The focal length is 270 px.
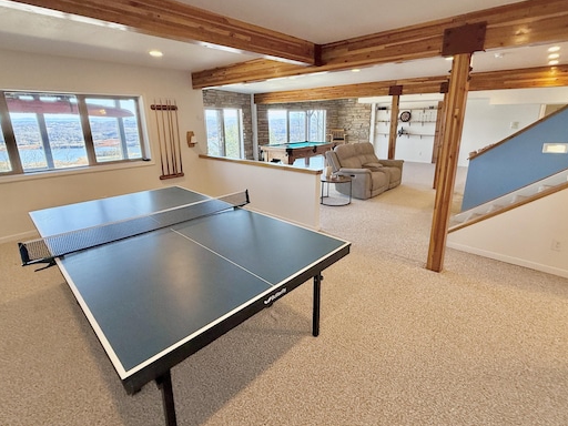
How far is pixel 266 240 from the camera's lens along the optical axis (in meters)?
1.98

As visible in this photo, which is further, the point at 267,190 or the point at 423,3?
the point at 267,190

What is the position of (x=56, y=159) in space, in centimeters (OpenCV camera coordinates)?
(-348, -85, 414)

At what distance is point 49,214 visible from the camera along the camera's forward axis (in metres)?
2.68

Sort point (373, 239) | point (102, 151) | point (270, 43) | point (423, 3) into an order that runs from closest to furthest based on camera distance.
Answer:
point (423, 3)
point (270, 43)
point (373, 239)
point (102, 151)

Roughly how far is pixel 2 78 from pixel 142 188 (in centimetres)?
223

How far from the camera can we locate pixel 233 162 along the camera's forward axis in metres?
5.01

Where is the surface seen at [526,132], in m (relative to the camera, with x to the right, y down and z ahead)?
(3.64, -1.22, 3.84)

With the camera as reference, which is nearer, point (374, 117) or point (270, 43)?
point (270, 43)

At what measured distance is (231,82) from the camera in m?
4.49

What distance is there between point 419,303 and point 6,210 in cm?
533

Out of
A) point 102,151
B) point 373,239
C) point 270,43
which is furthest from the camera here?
point 102,151

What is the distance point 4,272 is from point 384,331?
4049mm

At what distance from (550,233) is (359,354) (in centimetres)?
260

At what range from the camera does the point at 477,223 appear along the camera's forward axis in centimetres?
330

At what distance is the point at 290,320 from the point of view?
235 centimetres

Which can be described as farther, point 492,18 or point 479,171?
point 479,171

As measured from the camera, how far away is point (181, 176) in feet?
17.9

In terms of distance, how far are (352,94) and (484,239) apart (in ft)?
17.5

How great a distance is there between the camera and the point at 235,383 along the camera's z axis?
1.83 metres

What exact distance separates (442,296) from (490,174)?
9.87ft

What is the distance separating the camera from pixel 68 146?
4221 mm

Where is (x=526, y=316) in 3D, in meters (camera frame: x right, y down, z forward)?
(2.08, 0.88, 2.31)
